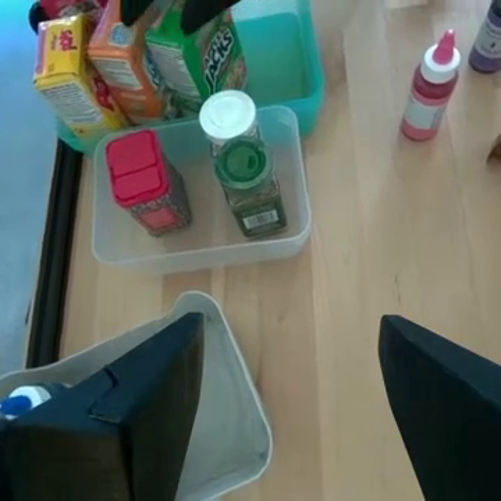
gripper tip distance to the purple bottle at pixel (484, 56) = 44 cm.
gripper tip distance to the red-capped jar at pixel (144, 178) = 29 cm.
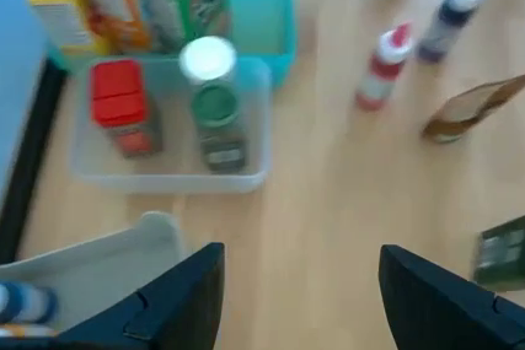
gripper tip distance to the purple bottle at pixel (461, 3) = 40 cm.
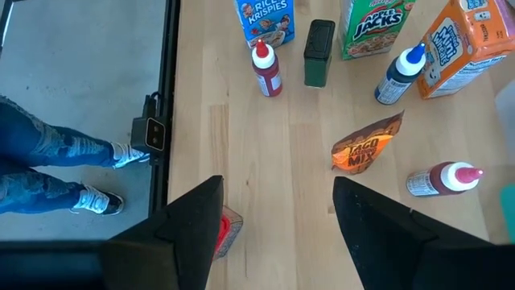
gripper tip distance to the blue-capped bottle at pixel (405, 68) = 26 cm.
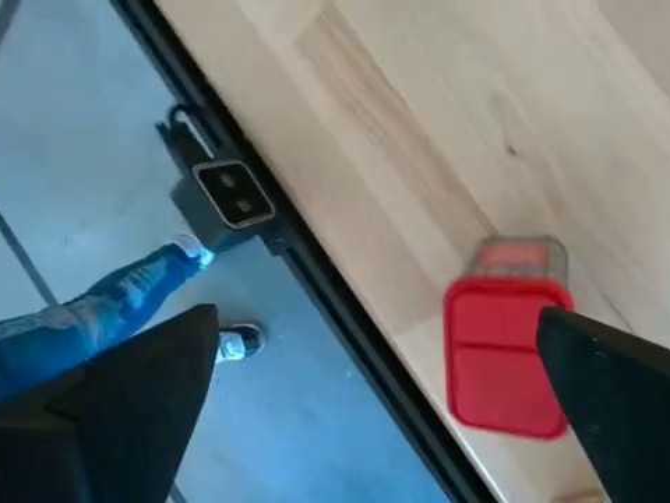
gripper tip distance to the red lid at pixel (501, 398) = 10 cm.
